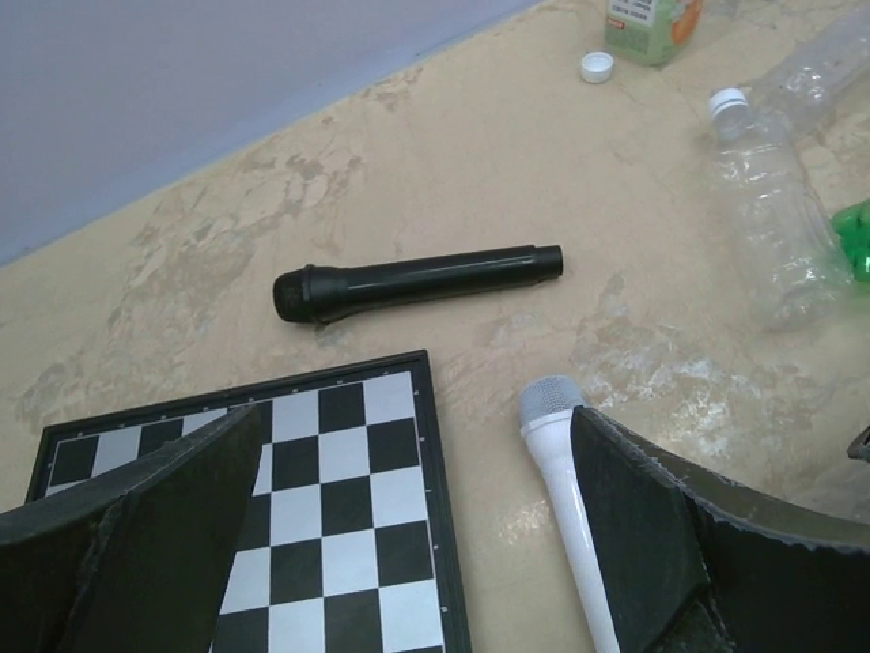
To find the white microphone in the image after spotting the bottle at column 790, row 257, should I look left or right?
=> Left.
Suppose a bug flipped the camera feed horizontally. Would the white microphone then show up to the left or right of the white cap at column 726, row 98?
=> Right.
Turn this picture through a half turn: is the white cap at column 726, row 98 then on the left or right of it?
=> Left.
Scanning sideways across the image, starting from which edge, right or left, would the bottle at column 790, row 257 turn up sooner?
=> Right.
